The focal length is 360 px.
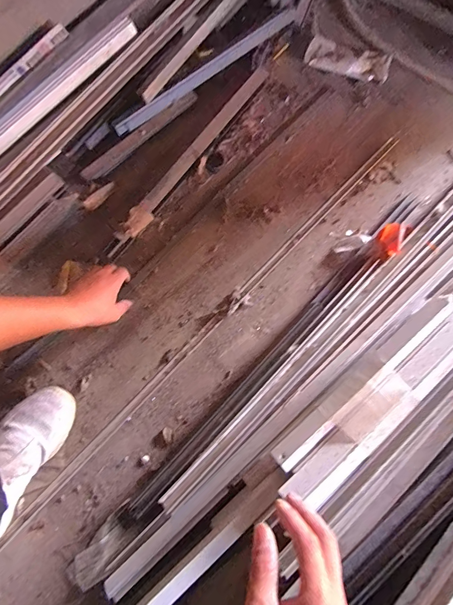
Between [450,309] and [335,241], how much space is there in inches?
9.83

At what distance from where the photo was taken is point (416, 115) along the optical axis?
80.4 cm

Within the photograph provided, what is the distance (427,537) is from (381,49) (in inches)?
38.26

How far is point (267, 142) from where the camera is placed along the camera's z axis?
77.1 cm

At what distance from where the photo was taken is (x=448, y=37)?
862 millimetres

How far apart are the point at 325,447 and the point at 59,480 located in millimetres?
464

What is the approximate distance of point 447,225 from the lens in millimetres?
729

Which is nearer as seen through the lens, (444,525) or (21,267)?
(444,525)

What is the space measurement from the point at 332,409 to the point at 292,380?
115 mm

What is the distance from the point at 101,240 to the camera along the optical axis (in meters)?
0.74

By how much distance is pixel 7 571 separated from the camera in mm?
603

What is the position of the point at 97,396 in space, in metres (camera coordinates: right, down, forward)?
(-0.238, 0.174, 0.661)

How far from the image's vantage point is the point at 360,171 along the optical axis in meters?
0.77

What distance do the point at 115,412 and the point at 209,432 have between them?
0.585 ft

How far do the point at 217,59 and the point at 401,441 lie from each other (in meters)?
0.80

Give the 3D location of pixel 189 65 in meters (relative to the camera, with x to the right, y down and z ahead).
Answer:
(-0.076, -0.485, 0.733)

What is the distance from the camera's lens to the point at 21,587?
59.9 centimetres

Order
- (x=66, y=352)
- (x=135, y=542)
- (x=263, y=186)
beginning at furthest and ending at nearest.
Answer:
(x=263, y=186), (x=66, y=352), (x=135, y=542)

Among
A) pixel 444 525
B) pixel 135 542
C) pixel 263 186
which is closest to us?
pixel 444 525

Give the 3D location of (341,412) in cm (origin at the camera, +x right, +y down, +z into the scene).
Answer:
(16.9, 16.1, 52.8)

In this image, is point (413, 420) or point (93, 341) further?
point (93, 341)

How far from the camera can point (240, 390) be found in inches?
25.04

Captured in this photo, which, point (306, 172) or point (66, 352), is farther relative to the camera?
point (306, 172)
